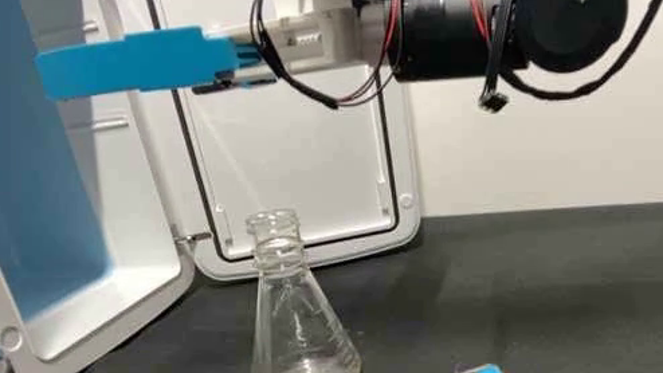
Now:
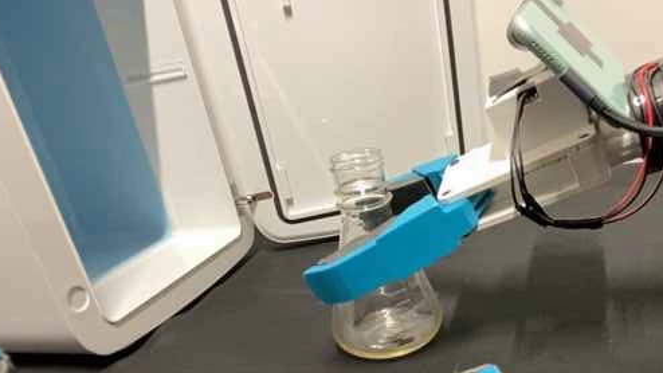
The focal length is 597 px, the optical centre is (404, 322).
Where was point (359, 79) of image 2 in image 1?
[295, 131]
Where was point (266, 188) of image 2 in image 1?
[205, 229]
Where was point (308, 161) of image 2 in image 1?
[246, 205]
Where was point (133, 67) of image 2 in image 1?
[76, 115]
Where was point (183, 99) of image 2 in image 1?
[124, 146]
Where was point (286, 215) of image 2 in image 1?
[225, 254]
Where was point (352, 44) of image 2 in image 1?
[288, 99]
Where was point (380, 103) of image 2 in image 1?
[316, 153]
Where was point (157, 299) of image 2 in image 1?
[92, 338]
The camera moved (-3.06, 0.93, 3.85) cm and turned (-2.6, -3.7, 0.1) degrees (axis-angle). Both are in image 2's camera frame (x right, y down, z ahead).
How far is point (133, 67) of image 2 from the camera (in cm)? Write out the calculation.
In image 1: (76, 115)
Lens distortion: small
With the camera's turn undone = (76, 115) rotated by (2.6, 3.7, -0.1) degrees = (119, 92)
Shift in y = 92 - 67 = 25 px
Pixels from centre = 92 - 322 = -230 px
Depth = (focal length * move down - pixels from centre * move ahead) / shift = (597 * 0.93 - (-230) * 3.85) / 25 = (555.21 - (-885.5)) / 25 = 1440.71 / 25 = 57.6 cm
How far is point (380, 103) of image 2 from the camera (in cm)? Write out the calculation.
In image 1: (316, 153)
Lens distortion: small
With the camera's turn undone = (316, 153) rotated by (2.6, 3.7, -0.1) degrees = (354, 125)
Shift in x = 354 - 380 = -26 px
Pixels from centre = 354 - 404 = -50 px
Depth = (focal length * move right - pixels from centre * move ahead) / shift = (597 * (-3.06) - (-50) * 3.85) / (-26) = (-1826.82 - (-192.5)) / (-26) = -1634.32 / (-26) = 62.9 cm
